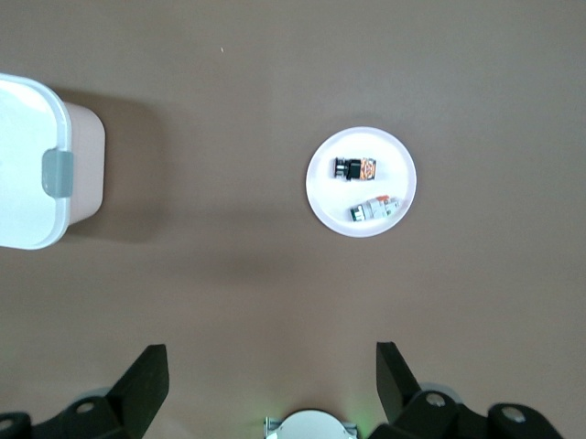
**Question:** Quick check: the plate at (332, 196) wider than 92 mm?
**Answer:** Yes

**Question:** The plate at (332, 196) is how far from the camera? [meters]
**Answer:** 0.62 m

